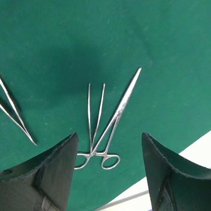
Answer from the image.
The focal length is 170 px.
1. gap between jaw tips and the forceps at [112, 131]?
around 0.067 meters
